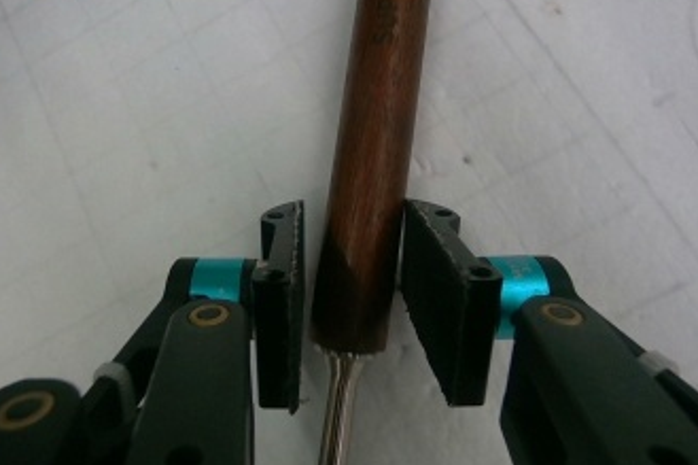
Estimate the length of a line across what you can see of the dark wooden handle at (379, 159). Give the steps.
Real size ≈ 1.5 cm
Endpoints: (336, 153), (408, 163)
Size in pixels = √((408 − 336)² + (163 − 153)²) = 73 px
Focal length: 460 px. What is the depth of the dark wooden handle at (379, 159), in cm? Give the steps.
Depth = focal length × real size / size in pixels = 460 × 1.5 / 73 = 9.5 cm
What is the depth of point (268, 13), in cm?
12.8
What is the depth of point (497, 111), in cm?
11.3
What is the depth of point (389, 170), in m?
0.091
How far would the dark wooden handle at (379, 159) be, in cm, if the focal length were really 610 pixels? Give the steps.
Depth = focal length × real size / size in pixels = 610 × 1.5 / 73 = 12.5 cm
